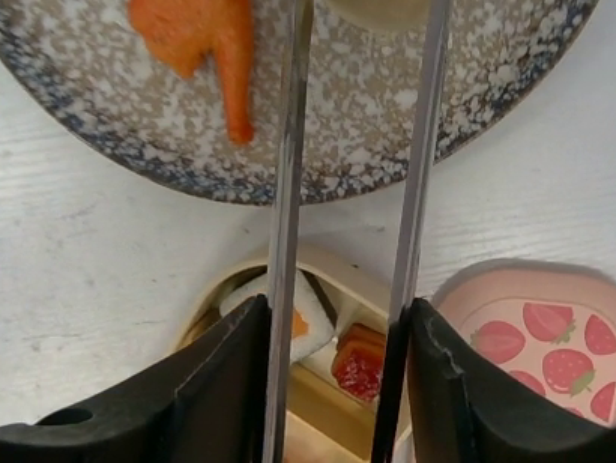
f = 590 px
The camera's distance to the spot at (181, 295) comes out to 28.8 centimetres.
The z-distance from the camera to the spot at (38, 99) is 25.4 centimetres.
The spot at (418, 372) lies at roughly 11.5 centimetres from the camera.
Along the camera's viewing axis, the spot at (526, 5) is 22.8 centimetres out.
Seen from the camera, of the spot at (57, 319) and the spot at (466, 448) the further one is the spot at (57, 319).
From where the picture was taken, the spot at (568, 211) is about 25.1 centimetres away.
